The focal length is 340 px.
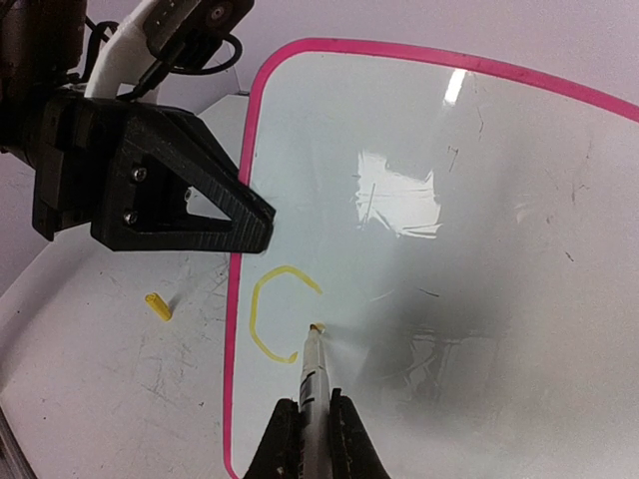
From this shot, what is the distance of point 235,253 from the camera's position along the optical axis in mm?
151

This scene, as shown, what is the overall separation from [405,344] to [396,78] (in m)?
0.101

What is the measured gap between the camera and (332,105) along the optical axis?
0.387 ft

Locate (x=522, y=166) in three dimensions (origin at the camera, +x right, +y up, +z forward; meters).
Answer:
(0.070, 0.025, 0.098)

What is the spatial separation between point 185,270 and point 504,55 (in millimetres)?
537

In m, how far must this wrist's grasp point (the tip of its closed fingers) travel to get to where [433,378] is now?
0.061

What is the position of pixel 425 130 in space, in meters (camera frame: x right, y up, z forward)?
(0.038, 0.037, 0.108)

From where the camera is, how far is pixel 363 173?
120mm

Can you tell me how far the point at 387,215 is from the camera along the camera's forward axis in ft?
0.397

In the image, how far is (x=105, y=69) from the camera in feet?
0.421

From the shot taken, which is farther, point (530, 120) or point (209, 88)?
point (209, 88)

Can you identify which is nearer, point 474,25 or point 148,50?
point 148,50

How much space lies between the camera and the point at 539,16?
0.329 m

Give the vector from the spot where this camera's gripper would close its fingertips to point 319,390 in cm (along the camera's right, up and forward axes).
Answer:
(0.0, 0.6, 0.3)

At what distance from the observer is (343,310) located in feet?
0.450

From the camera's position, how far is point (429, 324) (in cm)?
12.5

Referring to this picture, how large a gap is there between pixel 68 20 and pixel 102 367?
1.115 feet

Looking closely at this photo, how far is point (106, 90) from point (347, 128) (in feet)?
0.386

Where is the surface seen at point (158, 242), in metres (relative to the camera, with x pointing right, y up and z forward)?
(-0.070, -0.001, 0.146)

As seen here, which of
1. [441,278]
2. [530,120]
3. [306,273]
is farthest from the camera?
[306,273]

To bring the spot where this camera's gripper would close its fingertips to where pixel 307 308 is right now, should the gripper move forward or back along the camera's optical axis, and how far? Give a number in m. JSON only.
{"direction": "forward", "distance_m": 0.050}

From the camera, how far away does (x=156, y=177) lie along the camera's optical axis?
14.5cm

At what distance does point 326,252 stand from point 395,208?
32 mm

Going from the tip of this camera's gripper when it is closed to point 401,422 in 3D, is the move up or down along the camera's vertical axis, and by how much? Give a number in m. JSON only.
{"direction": "down", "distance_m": 0.034}

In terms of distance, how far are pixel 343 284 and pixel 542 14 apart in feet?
1.580

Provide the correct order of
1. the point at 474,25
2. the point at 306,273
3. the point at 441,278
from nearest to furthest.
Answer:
1. the point at 441,278
2. the point at 306,273
3. the point at 474,25

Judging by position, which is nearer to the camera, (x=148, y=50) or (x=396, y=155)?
(x=396, y=155)
